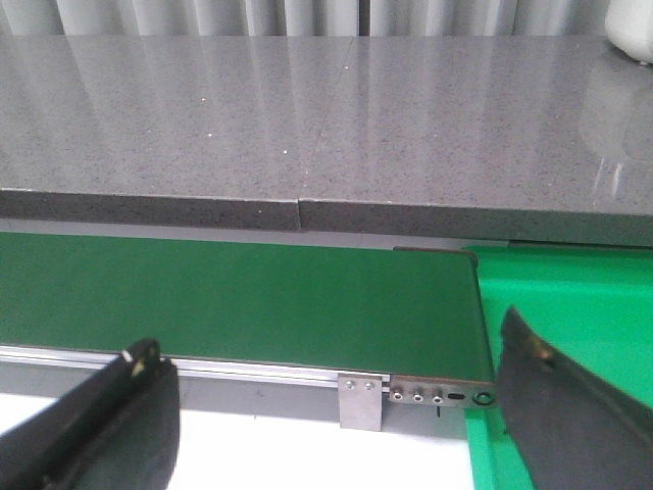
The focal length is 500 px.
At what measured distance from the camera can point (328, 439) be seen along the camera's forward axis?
412 millimetres

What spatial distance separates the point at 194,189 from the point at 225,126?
165 mm

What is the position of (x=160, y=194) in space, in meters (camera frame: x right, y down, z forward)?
(-0.177, -0.042, 0.548)

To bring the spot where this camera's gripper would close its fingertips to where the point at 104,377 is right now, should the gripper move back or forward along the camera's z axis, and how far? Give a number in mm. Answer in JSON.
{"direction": "back", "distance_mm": 23}

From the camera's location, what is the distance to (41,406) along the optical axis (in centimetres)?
44.8

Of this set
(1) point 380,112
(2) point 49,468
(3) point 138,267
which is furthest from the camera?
(1) point 380,112

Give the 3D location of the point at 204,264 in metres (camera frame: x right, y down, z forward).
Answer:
(-0.113, 0.030, 0.481)

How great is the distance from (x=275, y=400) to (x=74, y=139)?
1.486 feet

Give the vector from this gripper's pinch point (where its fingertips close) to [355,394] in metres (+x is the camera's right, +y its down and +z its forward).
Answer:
(0.022, 0.092, 0.272)

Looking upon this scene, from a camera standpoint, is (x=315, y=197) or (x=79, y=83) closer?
(x=315, y=197)

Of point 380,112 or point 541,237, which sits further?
point 380,112

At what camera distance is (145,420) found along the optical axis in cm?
10.0

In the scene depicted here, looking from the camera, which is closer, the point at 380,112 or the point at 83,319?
the point at 83,319

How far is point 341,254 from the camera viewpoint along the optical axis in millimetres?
486

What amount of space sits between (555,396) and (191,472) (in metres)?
0.371

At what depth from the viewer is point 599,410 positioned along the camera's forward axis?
7.8cm

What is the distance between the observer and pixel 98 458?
83 mm

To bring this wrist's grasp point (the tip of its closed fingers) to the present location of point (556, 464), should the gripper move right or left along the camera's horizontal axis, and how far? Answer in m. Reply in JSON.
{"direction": "right", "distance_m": 0.039}

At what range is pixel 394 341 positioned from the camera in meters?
0.401

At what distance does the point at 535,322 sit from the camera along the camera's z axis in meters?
0.503

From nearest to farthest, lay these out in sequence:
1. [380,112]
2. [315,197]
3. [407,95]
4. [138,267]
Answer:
[138,267]
[315,197]
[380,112]
[407,95]

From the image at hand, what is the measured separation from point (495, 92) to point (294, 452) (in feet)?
1.917

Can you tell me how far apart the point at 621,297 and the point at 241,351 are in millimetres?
395

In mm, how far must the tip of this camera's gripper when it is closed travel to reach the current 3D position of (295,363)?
280

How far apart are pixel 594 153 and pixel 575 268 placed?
0.146 metres

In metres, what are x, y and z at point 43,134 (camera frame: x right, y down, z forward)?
(-0.379, -0.134, 0.686)

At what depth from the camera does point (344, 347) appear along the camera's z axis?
1.303ft
